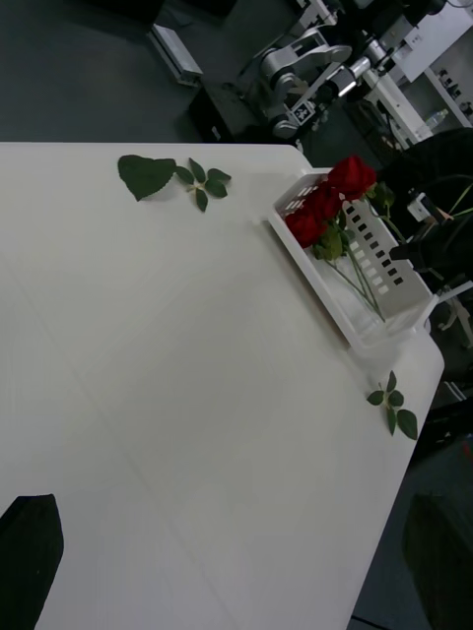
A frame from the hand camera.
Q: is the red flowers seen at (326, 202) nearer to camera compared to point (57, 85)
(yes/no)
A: yes
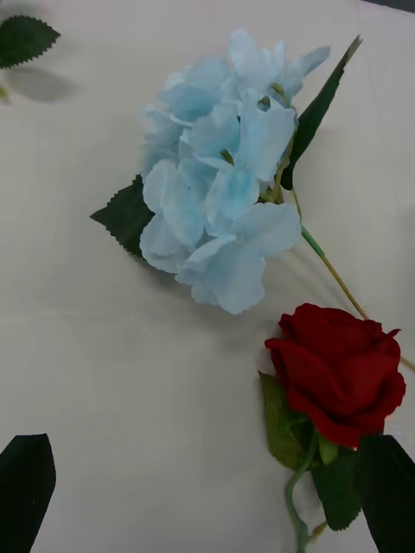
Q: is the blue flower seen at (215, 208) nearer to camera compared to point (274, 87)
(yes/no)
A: yes
